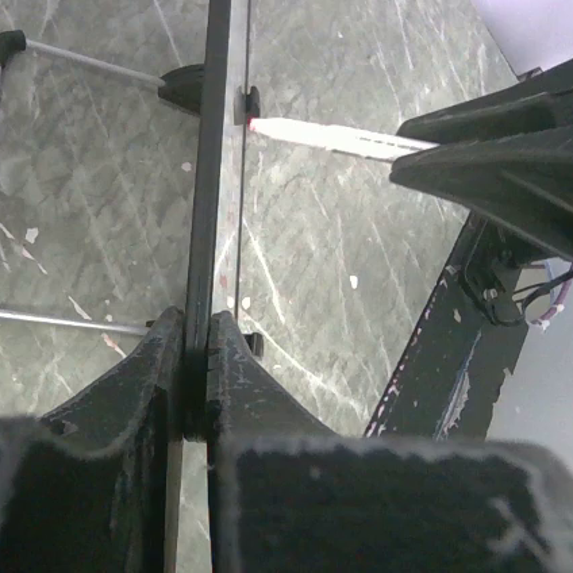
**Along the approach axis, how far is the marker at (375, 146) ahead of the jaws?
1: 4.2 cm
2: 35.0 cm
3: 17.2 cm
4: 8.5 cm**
4

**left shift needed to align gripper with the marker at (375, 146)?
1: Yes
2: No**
2

